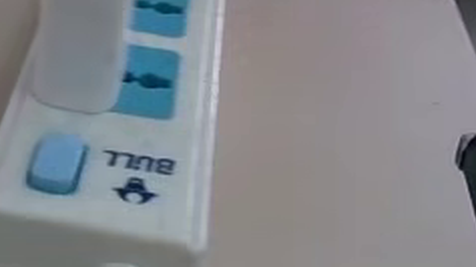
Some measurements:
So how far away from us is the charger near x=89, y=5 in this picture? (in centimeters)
20.1 cm.

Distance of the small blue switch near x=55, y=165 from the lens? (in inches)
7.9 in.

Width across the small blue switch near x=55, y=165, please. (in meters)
0.014 m.

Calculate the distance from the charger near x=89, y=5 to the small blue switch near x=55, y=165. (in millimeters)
42 mm.

